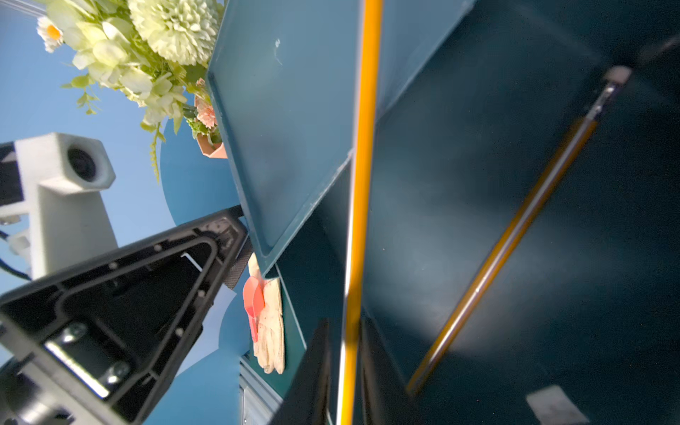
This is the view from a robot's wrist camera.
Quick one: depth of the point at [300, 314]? Approximately 14.2 centimetres.
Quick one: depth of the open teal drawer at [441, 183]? Approximately 14.1 centimetres.
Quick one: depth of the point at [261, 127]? Approximately 15.5 centimetres.
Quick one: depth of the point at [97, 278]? Approximately 9.2 centimetres.
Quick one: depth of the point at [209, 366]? Approximately 61.9 centimetres.
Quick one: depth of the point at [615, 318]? Approximately 9.6 centimetres.
